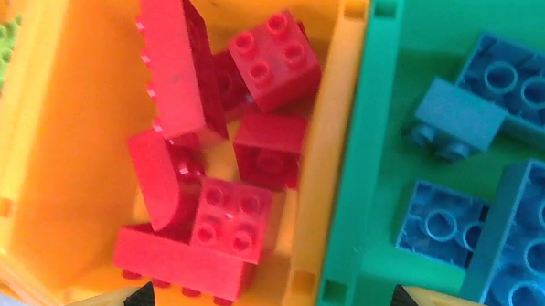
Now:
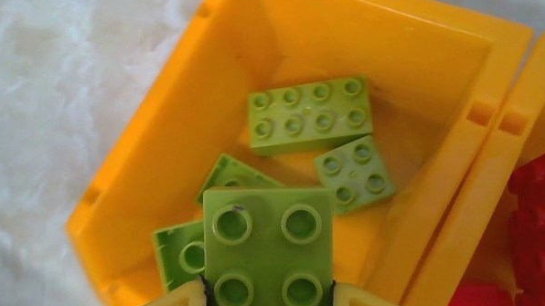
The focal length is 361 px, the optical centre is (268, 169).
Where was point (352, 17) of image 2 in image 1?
out of view
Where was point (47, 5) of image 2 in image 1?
out of view
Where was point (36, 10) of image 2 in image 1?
out of view
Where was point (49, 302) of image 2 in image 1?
out of view
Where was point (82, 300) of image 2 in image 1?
out of view
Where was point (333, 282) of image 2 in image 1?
on the gripper
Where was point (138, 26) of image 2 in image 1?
out of view
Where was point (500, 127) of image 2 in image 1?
out of view
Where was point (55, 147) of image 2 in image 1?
out of view
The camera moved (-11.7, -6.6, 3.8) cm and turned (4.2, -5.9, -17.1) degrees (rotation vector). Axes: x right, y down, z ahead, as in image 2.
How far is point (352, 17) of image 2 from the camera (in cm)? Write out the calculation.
In image 1: out of view, so can't triangulate
Estimated depth ≈ 14.7 cm
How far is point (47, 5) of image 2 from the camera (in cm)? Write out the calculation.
In image 1: out of view, so can't triangulate
Estimated depth ≈ 28.6 cm
